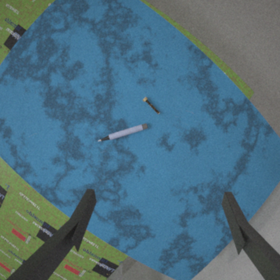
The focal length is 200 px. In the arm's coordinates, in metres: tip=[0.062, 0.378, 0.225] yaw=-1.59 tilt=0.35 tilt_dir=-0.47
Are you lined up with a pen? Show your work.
Pen: at (125, 132)
Spot straight below the gripper: (138, 144)
Error right in the image: about -0.024 m
Error up in the image: about 0.024 m
Image right, in the arm's axes = (cos(yaw), sin(yaw)) = (cos(-1.59), sin(-1.59)) = (-0.019, -1.000)
Image up, in the arm's axes = (-sin(yaw), cos(yaw)) = (1.000, -0.019)
Move = error right * image right + error up * image up = -0.024 * (-0.019, -1.000) + 0.024 * (1.000, -0.019) = (0.024, 0.024) m
New position = tip + move = (0.062, 0.378) + (0.024, 0.024) = (0.086, 0.402) m
Distance to move = sqrt(0.024^2 + 0.024^2) = 0.034 m
Lined up (within 0.02 m)? 0.034 >= 0.02, so no
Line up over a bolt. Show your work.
Bolt: at (151, 105)
Spot straight below the gripper: (138, 144)
Error right in the image: about 0.022 m
Error up in the image: about 0.071 m
Image right, in the arm's axes = (cos(yaw), sin(yaw)) = (cos(-1.59), sin(-1.59)) = (-0.019, -1.000)
Image up, in the arm's axes = (-sin(yaw), cos(yaw)) = (1.000, -0.019)
Move = error right * image right + error up * image up = 0.022 * (-0.019, -1.000) + 0.071 * (1.000, -0.019) = (0.071, -0.023) m
New position = tip + move = (0.062, 0.378) + (0.071, -0.023) = (0.133, 0.355) m
Distance to move = sqrt(0.071^2 + (-0.023)^2) = 0.075 m
Lined up to begin with (within 0.02 m)? 0.075 >= 0.02, so no
